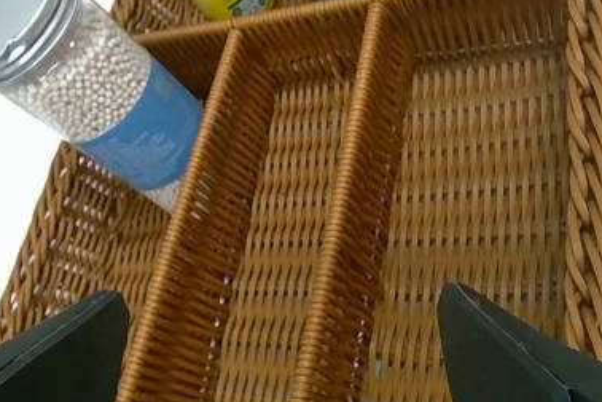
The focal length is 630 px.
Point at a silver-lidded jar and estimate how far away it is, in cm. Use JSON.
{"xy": [35, 39], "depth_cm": 24.8}
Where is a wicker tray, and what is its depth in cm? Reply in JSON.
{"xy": [403, 141], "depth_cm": 32.1}
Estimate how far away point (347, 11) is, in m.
0.312
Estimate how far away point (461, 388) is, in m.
0.129
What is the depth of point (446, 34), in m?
0.312
